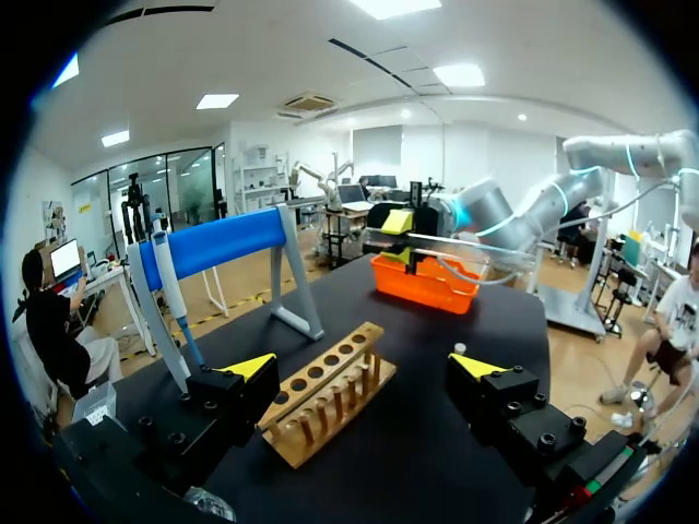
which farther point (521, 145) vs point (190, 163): Point (190, 163)
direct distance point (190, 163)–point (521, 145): 7.3 m
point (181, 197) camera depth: 4.0 m
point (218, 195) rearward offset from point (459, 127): 0.8 m
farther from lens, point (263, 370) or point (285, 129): Point (285, 129)
